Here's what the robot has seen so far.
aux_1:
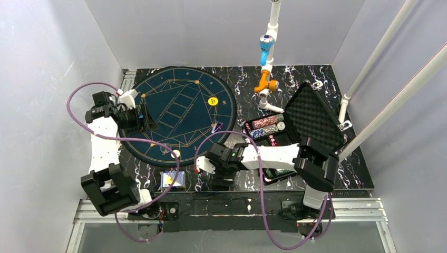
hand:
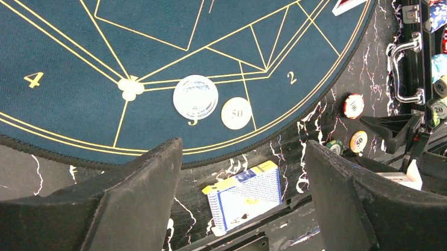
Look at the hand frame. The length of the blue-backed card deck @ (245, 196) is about 4 in.
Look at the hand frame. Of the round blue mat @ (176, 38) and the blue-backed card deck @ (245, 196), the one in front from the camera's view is the round blue mat.
